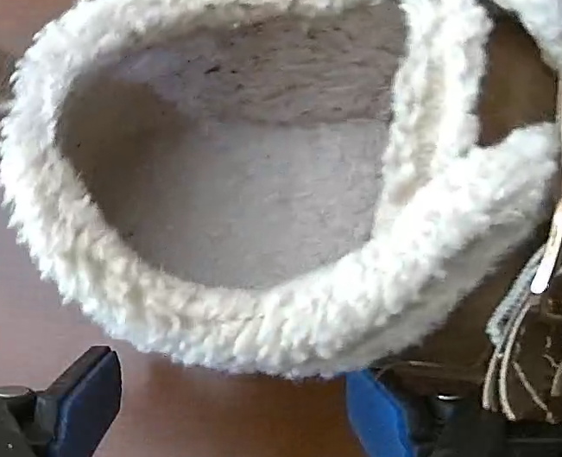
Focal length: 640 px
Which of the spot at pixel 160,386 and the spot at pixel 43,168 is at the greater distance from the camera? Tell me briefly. The spot at pixel 160,386 is farther.
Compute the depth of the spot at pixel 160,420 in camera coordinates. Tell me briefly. That's 7.3 inches.
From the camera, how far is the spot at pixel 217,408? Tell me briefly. 7.3 inches.
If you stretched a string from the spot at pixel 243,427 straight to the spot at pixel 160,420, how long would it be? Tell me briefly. Close to 1.0 inches.
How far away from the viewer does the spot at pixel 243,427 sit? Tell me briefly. Roughly 7.3 inches.
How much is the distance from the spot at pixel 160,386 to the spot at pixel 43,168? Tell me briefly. I'd say 4.0 inches.
